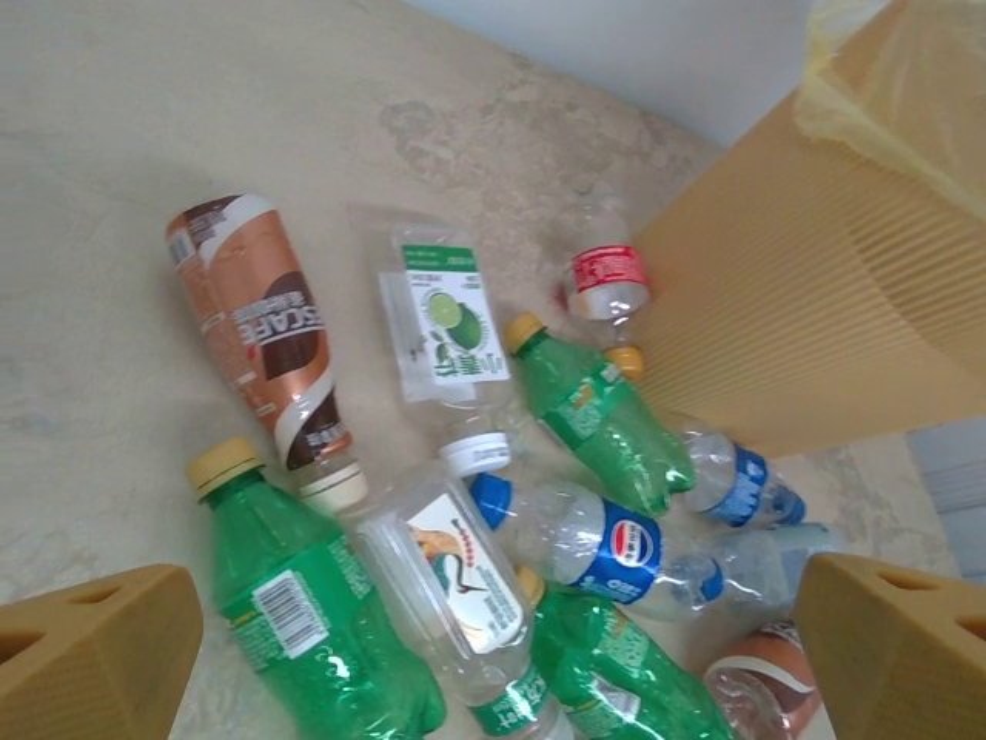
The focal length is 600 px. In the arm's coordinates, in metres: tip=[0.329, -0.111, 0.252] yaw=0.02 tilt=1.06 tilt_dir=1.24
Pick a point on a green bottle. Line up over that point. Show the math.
Green bottle: at (308, 617)
Where the gripper would land: (236, 648)
Gap right in the picture ≈ 0.021 m
Gap up in the picture ≈ 0.012 m
Picture right, in the arm's axes = (cos(yaw), sin(yaw)) = (cos(0.02), sin(0.02)) = (1.000, 0.020)
Picture up, in the arm's axes = (-sin(yaw), cos(yaw)) = (-0.020, 1.000)
Move = gap right * picture right + gap up * picture up = 0.021 * (1.000, 0.020) + 0.012 * (-0.020, 1.000) = (0.021, 0.012) m
Goal = tip + move = (0.329, -0.111) + (0.021, 0.012) = (0.350, -0.099) m
Distance to move = sqrt(0.021^2 + 0.012^2) = 0.024 m
Lined up before the move (within 0.02 m)? 0.024 >= 0.02, so no
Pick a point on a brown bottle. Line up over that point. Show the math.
Brown bottle: at (270, 332)
Where the gripper would land: (236, 648)
Gap right in the picture ≈ -0.015 m (measured parallel to the ground, though from here the point appears right of the landing spot)
Gap up in the picture ≈ 0.135 m
Picture right, in the arm's axes = (cos(yaw), sin(yaw)) = (cos(0.02), sin(0.02)) = (1.000, 0.020)
Picture up, in the arm's axes = (-sin(yaw), cos(yaw)) = (-0.020, 1.000)
Move = gap right * picture right + gap up * picture up = -0.015 * (1.000, 0.020) + 0.135 * (-0.020, 1.000) = (-0.018, 0.135) m
Goal = tip + move = (0.329, -0.111) + (-0.018, 0.135) = (0.311, 0.024) m
Distance to move = sqrt((-0.018)^2 + 0.135^2) = 0.136 m
Lined up before the move (within 0.02 m)? 0.136 >= 0.02, so no
